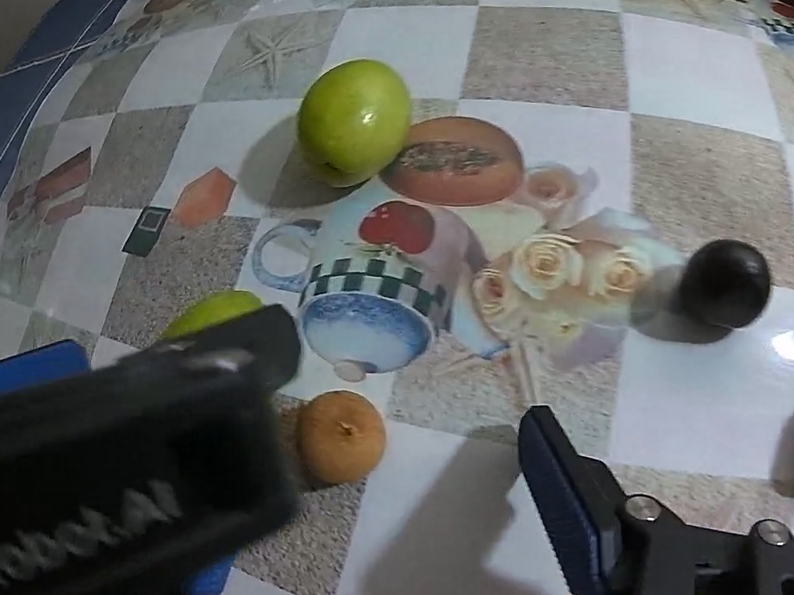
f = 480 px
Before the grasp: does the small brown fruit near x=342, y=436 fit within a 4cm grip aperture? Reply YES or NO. YES
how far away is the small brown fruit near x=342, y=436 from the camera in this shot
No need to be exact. approximately 12cm
